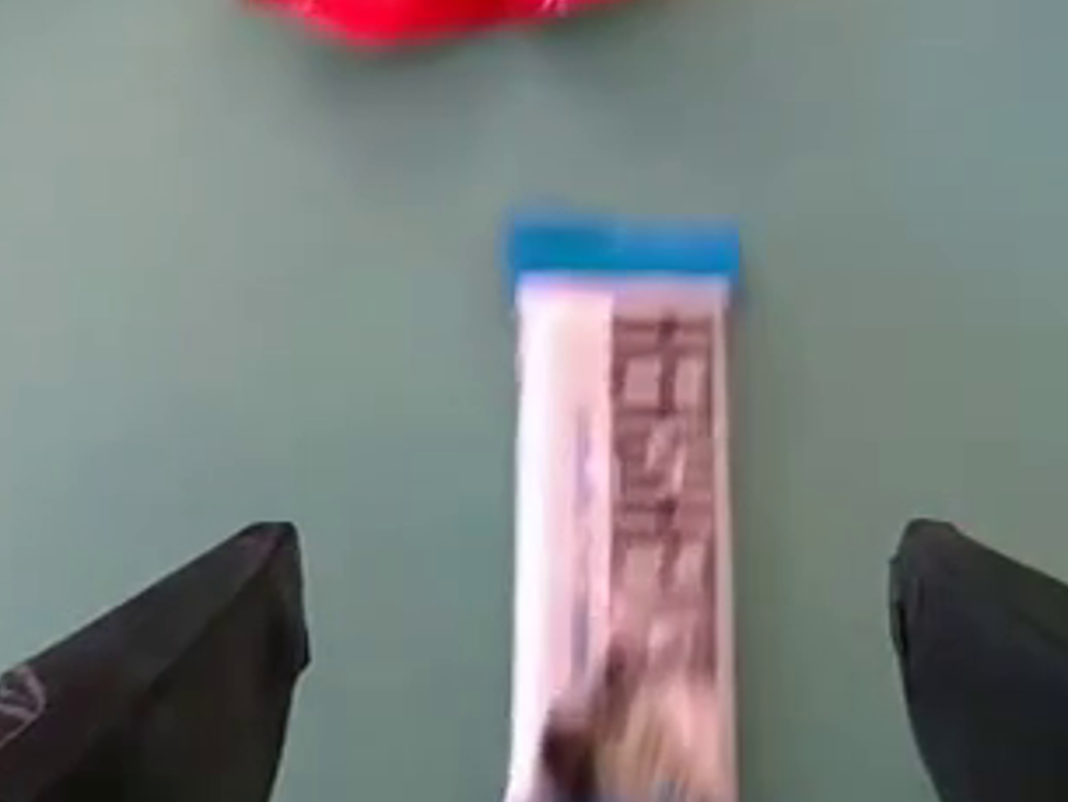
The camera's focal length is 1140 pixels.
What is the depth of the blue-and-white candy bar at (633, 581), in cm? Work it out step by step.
True span ≈ 3.1 cm
Endpoints: (516, 581), (733, 581)
Apparent span = 733 − 516 = 217 px
Depth = focal length × true span ÷ apparent span = 1140 × 3.1 ÷ 217 = 16.3 cm
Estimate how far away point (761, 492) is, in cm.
16.4
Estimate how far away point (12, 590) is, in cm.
18.1
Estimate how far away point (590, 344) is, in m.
0.171
